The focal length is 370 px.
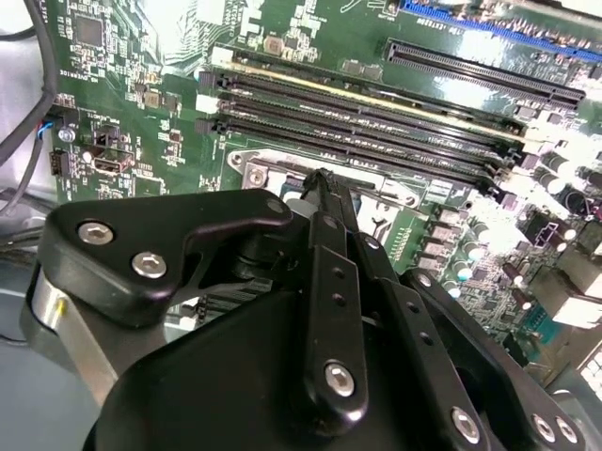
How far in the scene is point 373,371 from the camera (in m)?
0.08

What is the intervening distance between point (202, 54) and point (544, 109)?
16.3 centimetres

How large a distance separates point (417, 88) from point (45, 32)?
0.17 m

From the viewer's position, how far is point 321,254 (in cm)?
9.9

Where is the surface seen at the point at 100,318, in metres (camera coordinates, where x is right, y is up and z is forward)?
(-0.038, -0.019, 0.071)

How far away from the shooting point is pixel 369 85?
173 mm

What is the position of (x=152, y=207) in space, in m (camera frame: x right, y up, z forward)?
(-0.035, 0.004, 0.089)

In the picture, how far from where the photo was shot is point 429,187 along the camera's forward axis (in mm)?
198

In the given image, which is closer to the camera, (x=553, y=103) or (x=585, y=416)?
(x=553, y=103)

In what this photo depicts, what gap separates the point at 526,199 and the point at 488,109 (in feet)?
0.18

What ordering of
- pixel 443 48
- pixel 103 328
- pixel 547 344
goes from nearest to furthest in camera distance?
pixel 103 328 < pixel 443 48 < pixel 547 344

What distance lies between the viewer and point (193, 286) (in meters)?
0.10

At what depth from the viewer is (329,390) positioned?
0.06 metres

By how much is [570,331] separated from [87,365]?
0.25 metres

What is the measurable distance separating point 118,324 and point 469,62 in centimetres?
16.8

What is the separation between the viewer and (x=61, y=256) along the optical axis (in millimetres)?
69

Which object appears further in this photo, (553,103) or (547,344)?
(547,344)

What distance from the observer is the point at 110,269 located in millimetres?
68

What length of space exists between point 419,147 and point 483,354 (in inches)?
4.49

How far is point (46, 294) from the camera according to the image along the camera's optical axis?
74mm

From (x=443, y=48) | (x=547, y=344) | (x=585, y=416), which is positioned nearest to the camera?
(x=443, y=48)

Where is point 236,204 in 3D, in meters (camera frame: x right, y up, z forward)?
(-0.018, 0.005, 0.107)
